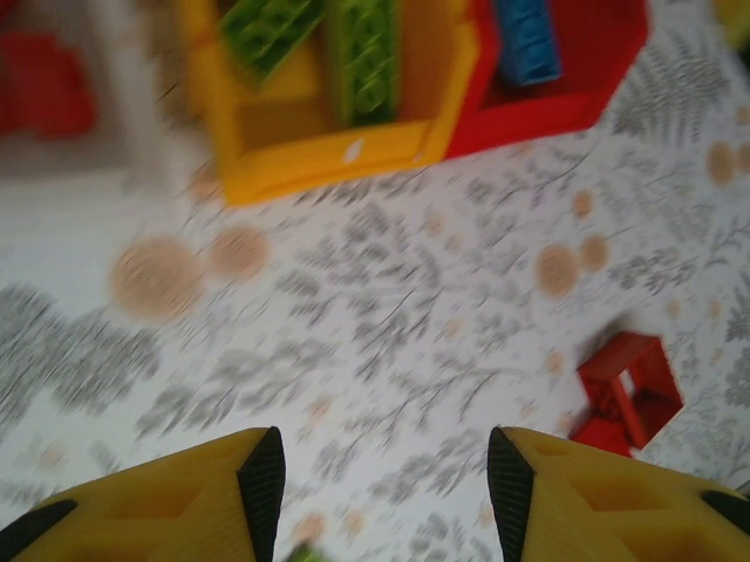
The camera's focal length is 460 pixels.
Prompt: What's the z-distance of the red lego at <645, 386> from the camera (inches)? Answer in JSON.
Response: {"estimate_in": 14.4}

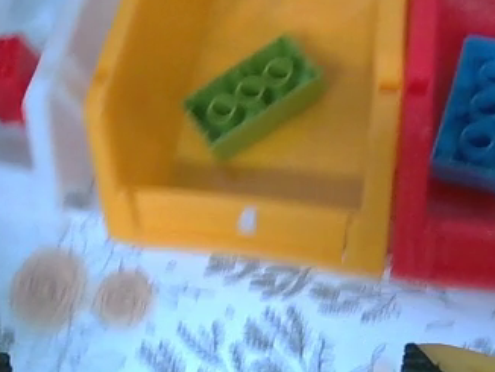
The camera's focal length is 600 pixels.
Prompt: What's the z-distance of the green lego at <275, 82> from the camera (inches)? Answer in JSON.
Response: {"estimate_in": 11.1}

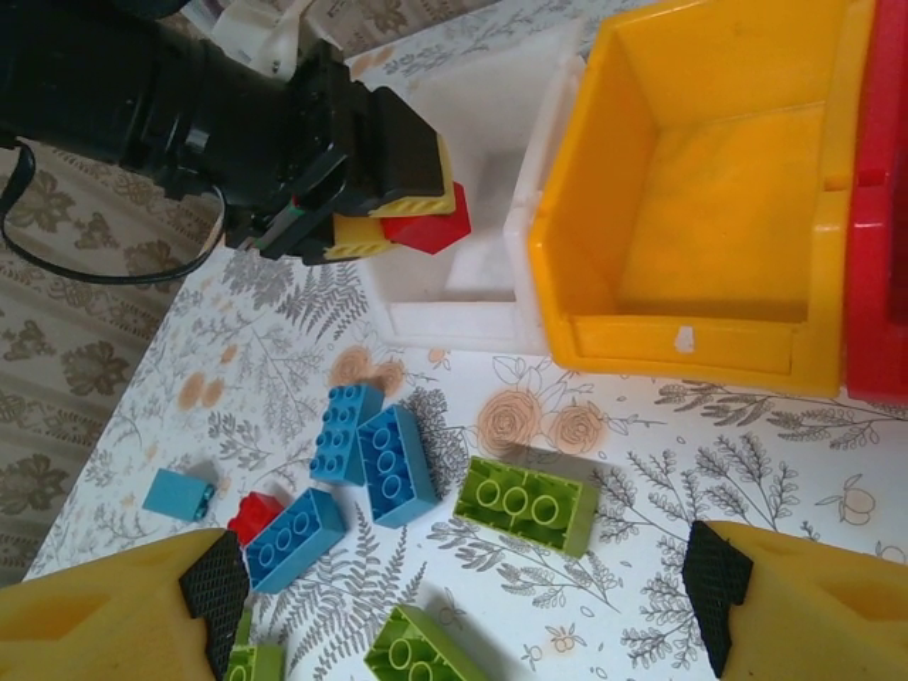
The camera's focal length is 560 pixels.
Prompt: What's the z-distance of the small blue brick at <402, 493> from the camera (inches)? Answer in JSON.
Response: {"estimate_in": 12.1}

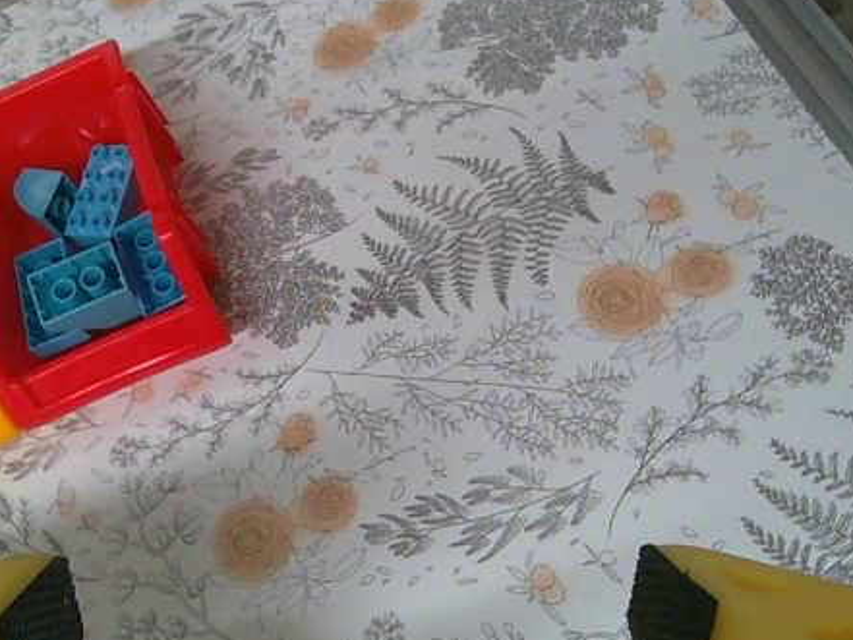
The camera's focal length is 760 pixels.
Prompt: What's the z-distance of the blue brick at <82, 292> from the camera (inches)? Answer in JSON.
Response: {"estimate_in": 15.7}

